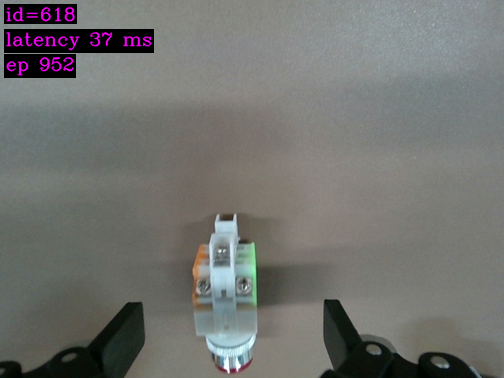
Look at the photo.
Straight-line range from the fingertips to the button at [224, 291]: 3.1 cm.
